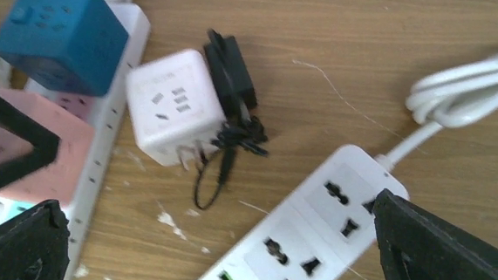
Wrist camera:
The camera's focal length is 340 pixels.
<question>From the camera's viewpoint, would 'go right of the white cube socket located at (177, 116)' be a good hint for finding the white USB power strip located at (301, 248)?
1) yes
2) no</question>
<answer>1) yes</answer>
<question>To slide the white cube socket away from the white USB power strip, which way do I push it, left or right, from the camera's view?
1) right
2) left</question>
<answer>2) left</answer>
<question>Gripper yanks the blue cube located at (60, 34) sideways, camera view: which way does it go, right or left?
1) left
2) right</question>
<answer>2) right</answer>
